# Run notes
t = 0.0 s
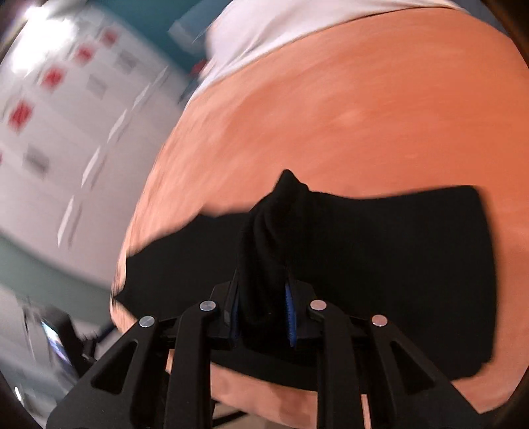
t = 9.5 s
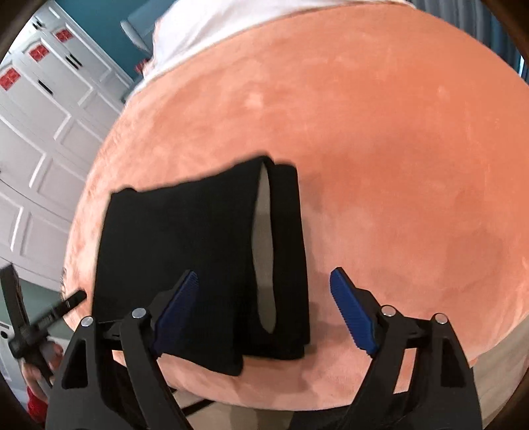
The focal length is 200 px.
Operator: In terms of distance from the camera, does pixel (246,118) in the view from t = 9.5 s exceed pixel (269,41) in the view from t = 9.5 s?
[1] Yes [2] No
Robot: 2
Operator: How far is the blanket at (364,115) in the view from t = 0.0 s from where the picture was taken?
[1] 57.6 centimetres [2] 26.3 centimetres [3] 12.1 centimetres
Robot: 2
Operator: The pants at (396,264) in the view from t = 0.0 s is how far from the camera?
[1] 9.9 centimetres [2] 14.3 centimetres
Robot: 2
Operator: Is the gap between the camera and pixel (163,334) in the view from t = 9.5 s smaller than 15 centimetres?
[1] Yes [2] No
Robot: 1
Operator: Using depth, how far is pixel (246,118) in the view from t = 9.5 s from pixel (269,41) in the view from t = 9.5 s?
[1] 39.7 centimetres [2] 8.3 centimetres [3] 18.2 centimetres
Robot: 1
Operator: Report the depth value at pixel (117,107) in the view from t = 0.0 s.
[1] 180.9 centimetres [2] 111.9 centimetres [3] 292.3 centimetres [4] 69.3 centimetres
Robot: 2
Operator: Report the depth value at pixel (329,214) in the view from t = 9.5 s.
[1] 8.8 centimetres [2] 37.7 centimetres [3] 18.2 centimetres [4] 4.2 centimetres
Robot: 3
